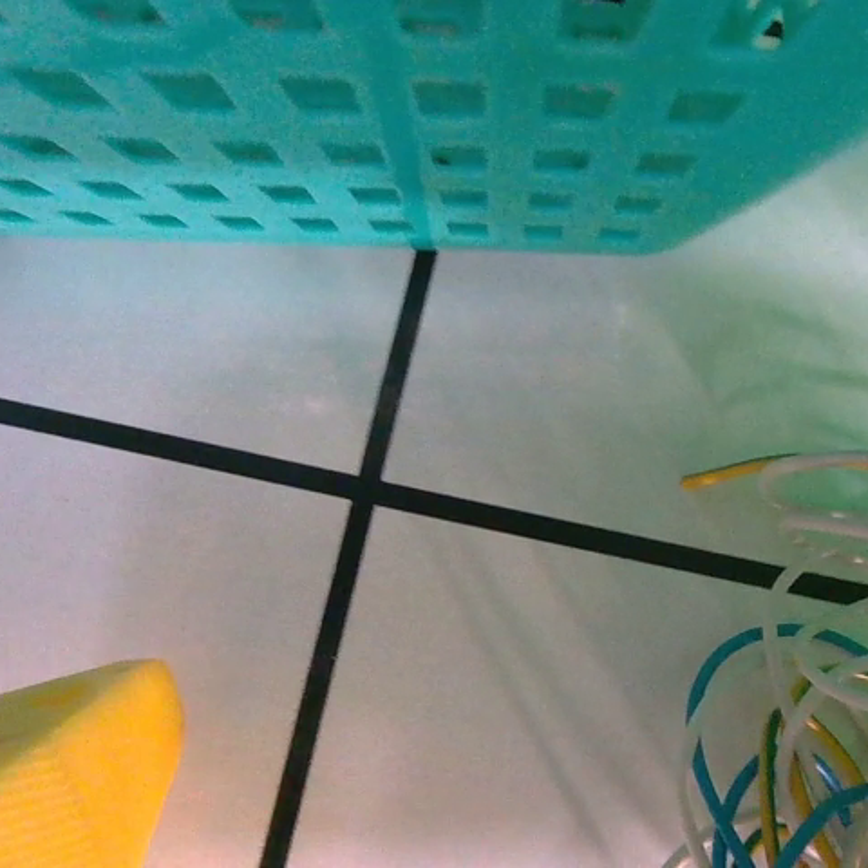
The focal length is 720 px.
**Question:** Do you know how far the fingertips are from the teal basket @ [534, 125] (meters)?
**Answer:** 0.069 meters.

